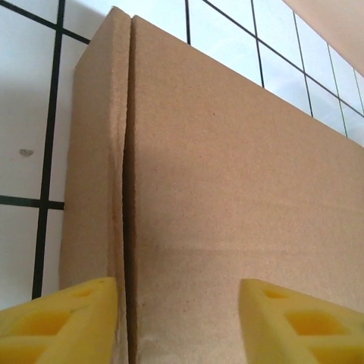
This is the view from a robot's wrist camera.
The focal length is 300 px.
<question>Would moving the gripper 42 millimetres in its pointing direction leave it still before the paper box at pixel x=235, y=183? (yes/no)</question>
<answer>Yes</answer>
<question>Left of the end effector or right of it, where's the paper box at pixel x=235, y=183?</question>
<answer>Right</answer>
